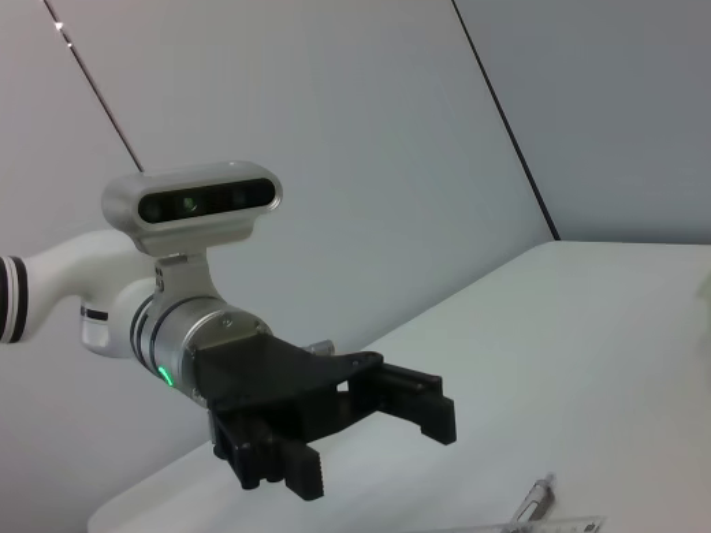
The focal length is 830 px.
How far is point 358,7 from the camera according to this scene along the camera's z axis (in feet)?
3.000

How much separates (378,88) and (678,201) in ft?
1.141

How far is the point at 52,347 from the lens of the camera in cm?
84.0

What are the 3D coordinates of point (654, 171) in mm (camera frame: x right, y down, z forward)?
(284, -90, 783)

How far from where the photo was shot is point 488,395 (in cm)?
65.7

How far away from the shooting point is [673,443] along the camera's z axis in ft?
1.562

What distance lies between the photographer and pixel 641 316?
2.179 ft

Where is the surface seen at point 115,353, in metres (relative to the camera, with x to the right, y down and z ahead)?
(-0.155, 0.056, 0.544)

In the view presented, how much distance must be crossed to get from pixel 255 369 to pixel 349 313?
51.2 centimetres

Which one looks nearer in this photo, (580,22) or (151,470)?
(580,22)

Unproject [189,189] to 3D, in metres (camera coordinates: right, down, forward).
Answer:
(-0.087, -0.040, 0.441)

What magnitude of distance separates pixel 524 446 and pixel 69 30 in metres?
0.586

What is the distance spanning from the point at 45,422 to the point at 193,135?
0.324m

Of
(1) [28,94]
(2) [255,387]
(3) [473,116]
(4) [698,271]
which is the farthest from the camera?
(3) [473,116]

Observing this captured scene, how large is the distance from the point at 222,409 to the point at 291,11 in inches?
23.48

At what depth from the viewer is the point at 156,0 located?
2.771 feet

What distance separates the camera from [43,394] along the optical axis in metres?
0.840

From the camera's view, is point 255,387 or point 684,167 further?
point 684,167

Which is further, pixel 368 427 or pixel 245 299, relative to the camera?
pixel 245 299

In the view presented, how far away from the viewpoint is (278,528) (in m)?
0.612

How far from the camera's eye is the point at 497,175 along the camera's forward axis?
0.989 m

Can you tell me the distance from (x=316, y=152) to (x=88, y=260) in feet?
1.345

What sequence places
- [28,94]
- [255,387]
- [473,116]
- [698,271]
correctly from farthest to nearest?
[473,116]
[28,94]
[698,271]
[255,387]
